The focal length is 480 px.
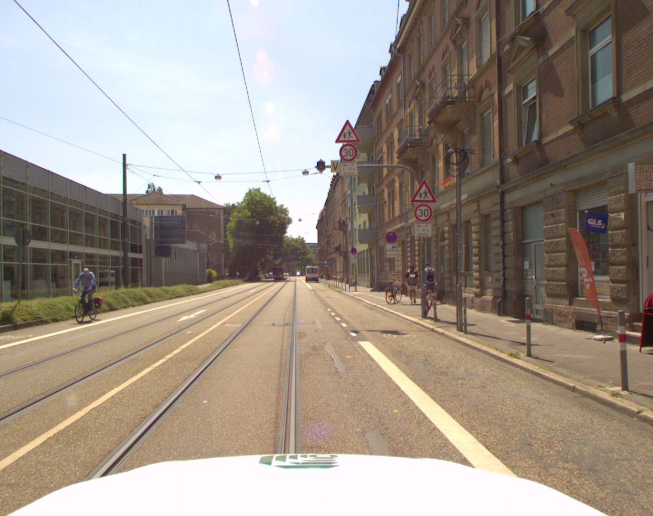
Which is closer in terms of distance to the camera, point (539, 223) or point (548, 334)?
point (548, 334)

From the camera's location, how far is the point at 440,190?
73.8ft

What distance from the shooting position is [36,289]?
25.3 meters

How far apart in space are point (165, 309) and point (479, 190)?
1414 centimetres

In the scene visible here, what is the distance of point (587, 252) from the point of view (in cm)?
1055

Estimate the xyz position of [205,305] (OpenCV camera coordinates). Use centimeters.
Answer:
(-613, 236, 2373)

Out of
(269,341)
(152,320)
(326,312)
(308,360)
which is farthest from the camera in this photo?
(326,312)

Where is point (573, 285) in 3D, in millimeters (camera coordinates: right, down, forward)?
(5940, 678, 12212)

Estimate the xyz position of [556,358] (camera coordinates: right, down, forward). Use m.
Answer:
(3.85, 1.68, 8.46)

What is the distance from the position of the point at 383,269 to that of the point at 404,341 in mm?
26442

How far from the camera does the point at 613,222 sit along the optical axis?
415 inches

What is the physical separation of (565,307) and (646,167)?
454 cm

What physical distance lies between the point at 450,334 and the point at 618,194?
14.9 ft

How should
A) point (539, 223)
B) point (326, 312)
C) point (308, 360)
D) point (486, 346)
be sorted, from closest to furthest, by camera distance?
point (308, 360), point (486, 346), point (539, 223), point (326, 312)

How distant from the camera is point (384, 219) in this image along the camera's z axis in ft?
118

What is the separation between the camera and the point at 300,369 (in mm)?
7736

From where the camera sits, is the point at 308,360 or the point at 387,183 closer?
the point at 308,360

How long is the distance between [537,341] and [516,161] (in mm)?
6368

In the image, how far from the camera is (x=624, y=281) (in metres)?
10.3

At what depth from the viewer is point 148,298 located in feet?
84.4

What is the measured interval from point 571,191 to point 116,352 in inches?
436

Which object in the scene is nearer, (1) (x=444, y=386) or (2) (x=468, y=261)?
(1) (x=444, y=386)

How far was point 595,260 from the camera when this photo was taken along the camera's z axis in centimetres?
1184
